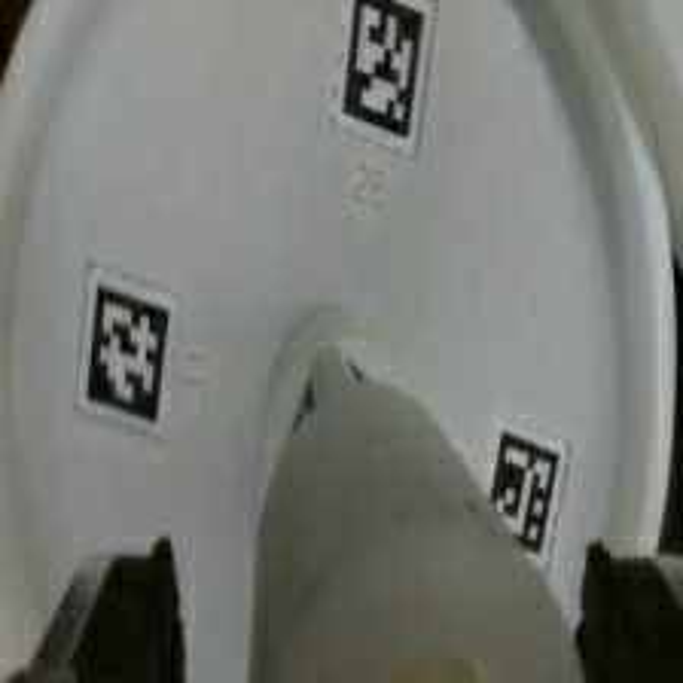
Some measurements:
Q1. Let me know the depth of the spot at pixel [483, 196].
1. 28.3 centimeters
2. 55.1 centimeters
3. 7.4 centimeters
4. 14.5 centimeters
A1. 4.

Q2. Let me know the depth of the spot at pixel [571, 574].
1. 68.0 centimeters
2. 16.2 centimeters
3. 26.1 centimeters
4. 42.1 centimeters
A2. 2.

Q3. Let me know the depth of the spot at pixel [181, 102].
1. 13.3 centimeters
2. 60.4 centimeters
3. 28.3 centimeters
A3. 1.

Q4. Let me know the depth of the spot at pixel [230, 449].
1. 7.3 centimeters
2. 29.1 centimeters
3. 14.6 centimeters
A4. 3.

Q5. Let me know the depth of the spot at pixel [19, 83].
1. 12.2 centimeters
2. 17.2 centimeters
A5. 1.

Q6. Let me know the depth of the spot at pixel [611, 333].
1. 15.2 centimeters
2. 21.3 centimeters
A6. 1.

